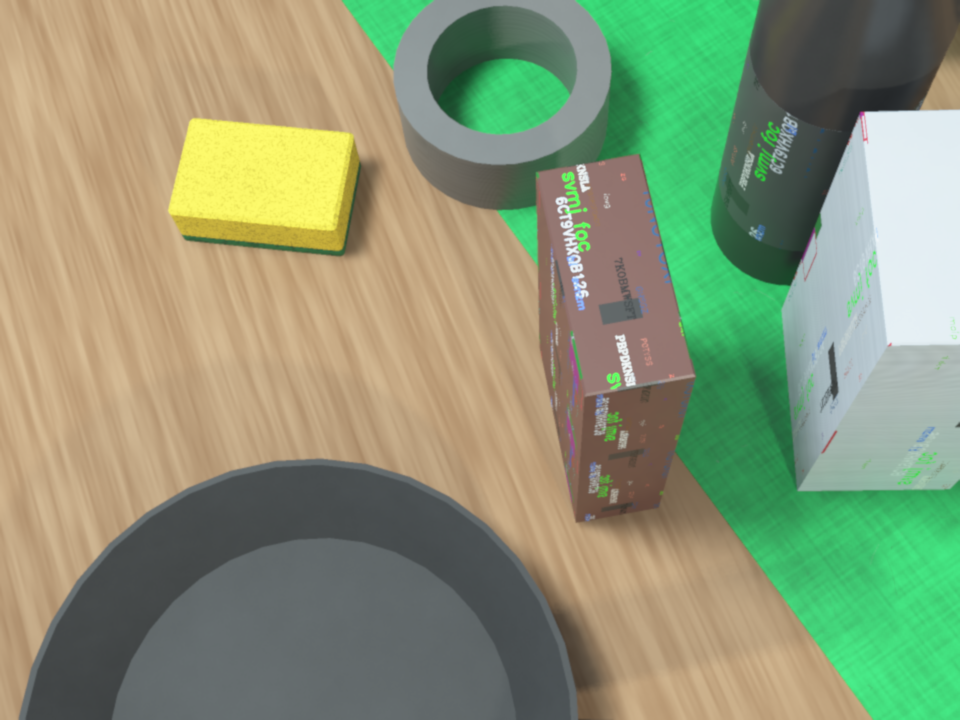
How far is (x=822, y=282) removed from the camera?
22.82 inches

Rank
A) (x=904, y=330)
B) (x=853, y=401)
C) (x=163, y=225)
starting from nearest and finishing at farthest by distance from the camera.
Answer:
(x=904, y=330), (x=853, y=401), (x=163, y=225)

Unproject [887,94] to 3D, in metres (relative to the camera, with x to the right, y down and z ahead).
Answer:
(0.157, -0.102, 0.521)

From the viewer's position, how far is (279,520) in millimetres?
637

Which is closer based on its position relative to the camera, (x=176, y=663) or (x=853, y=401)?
(x=853, y=401)

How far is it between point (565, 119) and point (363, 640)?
0.270m

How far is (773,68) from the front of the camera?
536 millimetres

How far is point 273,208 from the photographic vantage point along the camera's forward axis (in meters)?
0.679

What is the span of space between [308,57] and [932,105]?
13.30 inches

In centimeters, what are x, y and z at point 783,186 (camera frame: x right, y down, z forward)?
(13.4, -7.6, 59.7)

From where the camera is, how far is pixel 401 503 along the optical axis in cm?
62.1

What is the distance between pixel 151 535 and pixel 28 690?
0.084 metres

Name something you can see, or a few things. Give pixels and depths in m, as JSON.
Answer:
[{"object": "box", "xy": [881, 313], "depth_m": 0.480}, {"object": "sponge", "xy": [266, 187], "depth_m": 0.684}]

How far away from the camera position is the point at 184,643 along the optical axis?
0.631 m

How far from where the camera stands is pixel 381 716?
61.5 centimetres

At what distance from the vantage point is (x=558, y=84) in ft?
2.409

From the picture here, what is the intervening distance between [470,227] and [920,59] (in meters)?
0.264

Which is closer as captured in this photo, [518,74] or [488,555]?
[488,555]
